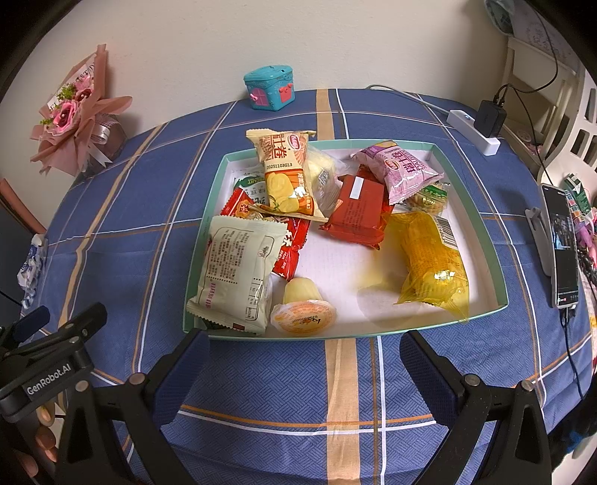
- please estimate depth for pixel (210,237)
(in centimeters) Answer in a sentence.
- Pixel (210,237) is at a depth of 17.0 centimeters.
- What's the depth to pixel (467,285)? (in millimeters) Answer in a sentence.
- From the viewpoint of this photo, pixel (467,285) is 136 millimeters away.
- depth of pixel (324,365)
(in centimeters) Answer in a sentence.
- From where the picture was taken, pixel (324,365) is about 17.3 centimeters away.
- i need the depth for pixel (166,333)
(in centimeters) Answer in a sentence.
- In camera coordinates, pixel (166,333) has a depth of 19.7 centimeters.
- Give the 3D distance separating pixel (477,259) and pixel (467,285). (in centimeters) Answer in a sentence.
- Between pixel (477,259) and pixel (467,285), the distance is 8.7 centimeters.
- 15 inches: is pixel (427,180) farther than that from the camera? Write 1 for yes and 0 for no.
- 0
